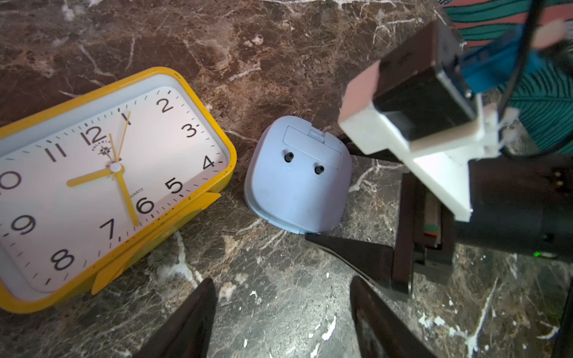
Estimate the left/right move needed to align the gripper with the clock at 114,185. Maybe 11.4 centimetres left.
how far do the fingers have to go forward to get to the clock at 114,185 About 5.7 centimetres along the axis.
